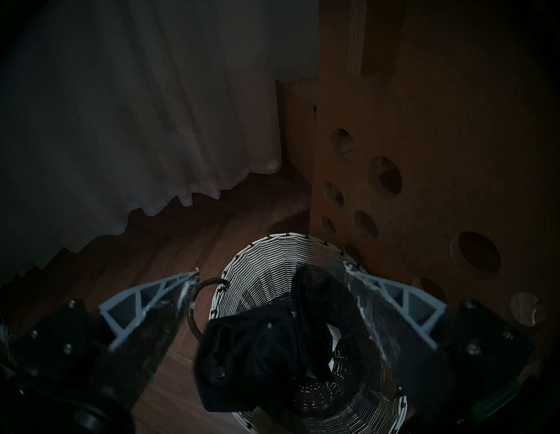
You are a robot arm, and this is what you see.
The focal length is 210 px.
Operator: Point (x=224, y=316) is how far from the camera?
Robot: ~38.3 cm
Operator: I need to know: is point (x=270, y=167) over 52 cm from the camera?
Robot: yep
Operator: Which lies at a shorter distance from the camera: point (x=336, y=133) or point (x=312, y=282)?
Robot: point (x=336, y=133)
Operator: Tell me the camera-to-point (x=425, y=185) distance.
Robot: ~21.0 cm
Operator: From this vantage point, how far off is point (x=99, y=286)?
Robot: ~76.3 cm
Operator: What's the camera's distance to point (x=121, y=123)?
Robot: ~69.9 cm
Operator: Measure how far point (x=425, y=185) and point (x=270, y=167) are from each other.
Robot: ~93.7 cm
